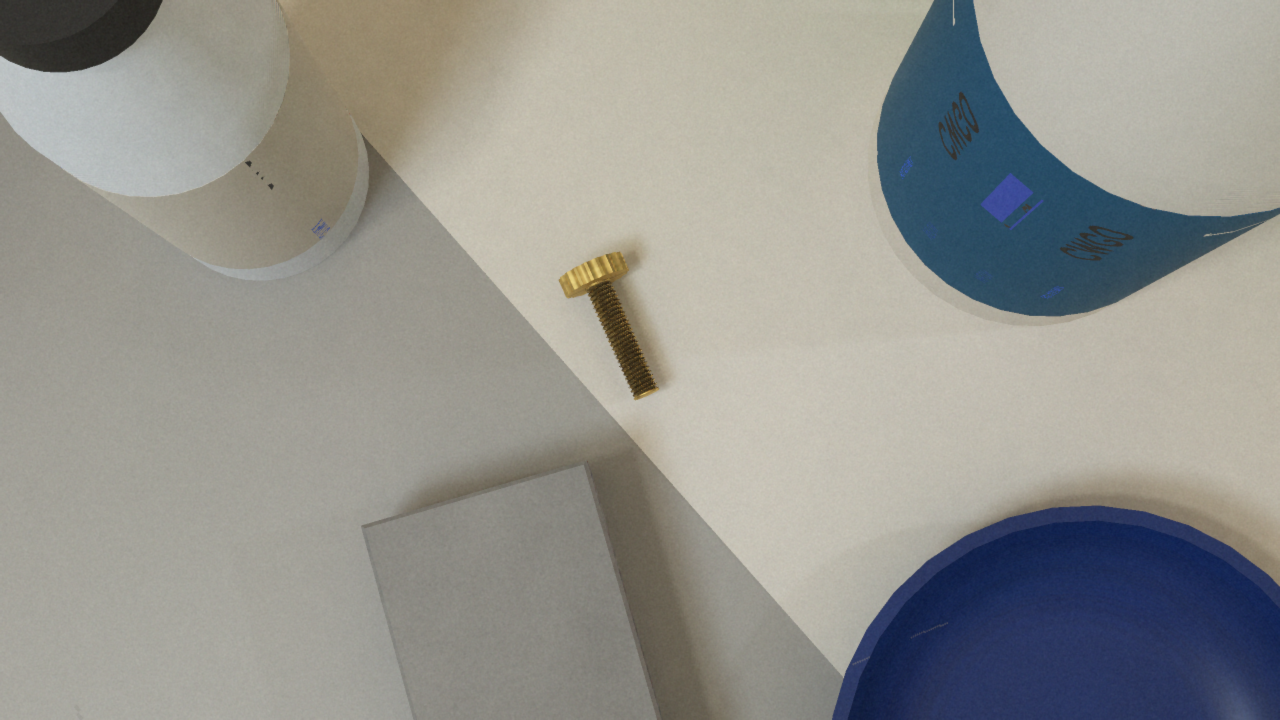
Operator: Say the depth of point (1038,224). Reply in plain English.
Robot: The depth is 28.2 centimetres.
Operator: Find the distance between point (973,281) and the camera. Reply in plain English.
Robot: The depth is 33.8 centimetres.
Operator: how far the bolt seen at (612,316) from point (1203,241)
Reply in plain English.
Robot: My estimate is 12.8 centimetres.
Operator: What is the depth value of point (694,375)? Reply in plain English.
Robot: I'd say 36.5 centimetres.
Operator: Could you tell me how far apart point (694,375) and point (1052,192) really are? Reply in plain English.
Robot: approx 11.7 centimetres
